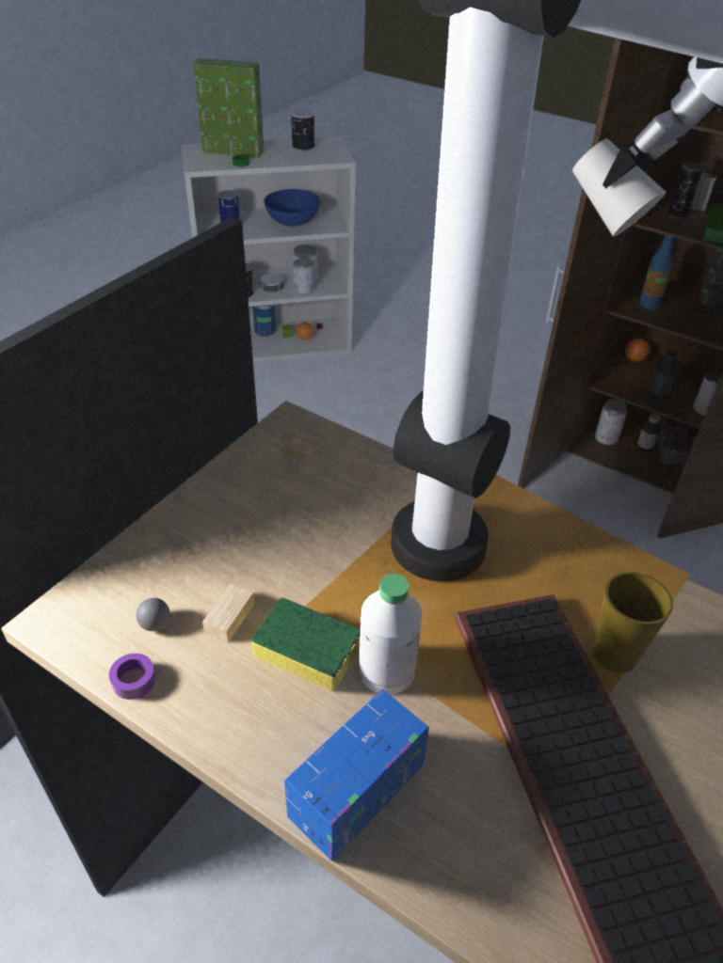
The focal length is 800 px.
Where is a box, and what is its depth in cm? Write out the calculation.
Pixel: (356, 773)
Edge pixels: (299, 828), (413, 715)
Size in the image = sqrt((413 - 299)^2 + (828 - 715)^2) = 161 px
Physical size: about 15.4 cm
Depth = focal length * physical size / size in the image = 800 * 15.4 / 161 = 76.5 cm
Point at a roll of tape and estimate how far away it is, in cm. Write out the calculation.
Pixel: (136, 686)
Edge pixels: (125, 654), (139, 697)
Size in the image = sqrt((139 - 125)^2 + (697 - 654)^2) = 45 px
Physical size: about 5.2 cm
Depth = focal length * physical size / size in the image = 800 * 5.2 / 45 = 92.4 cm
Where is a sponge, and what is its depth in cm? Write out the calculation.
Pixel: (306, 643)
Edge pixels: (263, 623), (350, 662)
Size in the image = sqrt((350 - 263)^2 + (662 - 623)^2) = 95 px
Physical size: about 11.0 cm
Depth = focal length * physical size / size in the image = 800 * 11.0 / 95 = 92.6 cm
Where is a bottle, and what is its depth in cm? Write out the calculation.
Pixel: (390, 637)
Edge pixels: (361, 630), (419, 636)
Size in the image = sqrt((419 - 361)^2 + (636 - 630)^2) = 58 px
Physical size: about 6.2 cm
Depth = focal length * physical size / size in the image = 800 * 6.2 / 58 = 85.5 cm
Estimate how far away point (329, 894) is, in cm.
163.8
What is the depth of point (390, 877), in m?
0.760
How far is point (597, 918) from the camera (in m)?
0.723
